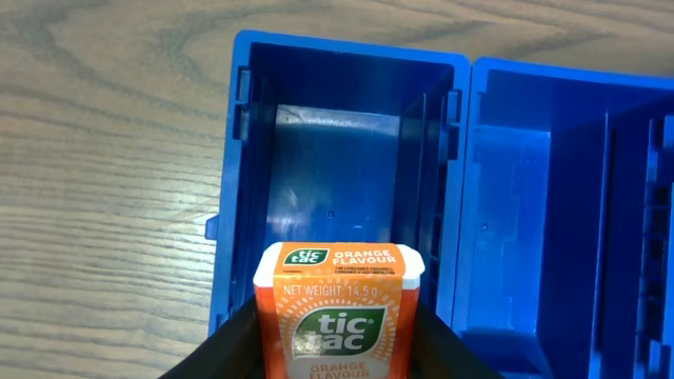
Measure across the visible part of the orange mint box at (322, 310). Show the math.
True size ~ 3.4 cm
Opposite edges: (260, 310), (414, 310)
Size in the image = 414 - 260 = 154 px
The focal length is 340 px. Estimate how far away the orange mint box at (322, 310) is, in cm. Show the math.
Distance = focal length * true size / size in the image = 340 * 3.4 / 154 = 7.5 cm
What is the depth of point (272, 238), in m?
0.22
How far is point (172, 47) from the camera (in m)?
0.22
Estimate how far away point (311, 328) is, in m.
0.08
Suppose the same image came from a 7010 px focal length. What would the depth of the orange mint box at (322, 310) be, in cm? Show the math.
Distance = focal length * true size / size in the image = 7010 * 3.4 / 154 = 154.8 cm
